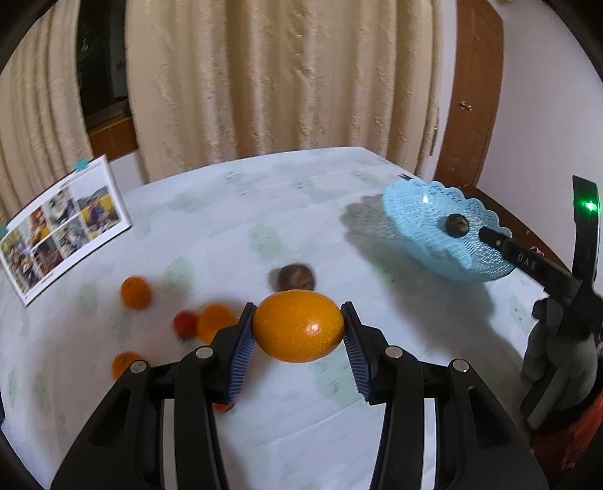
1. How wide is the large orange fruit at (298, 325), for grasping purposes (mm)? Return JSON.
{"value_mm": 42}
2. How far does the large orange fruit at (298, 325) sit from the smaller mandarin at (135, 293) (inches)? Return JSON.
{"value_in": 8}
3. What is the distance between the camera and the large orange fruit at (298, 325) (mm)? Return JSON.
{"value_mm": 96}
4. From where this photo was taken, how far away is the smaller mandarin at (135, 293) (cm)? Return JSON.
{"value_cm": 20}
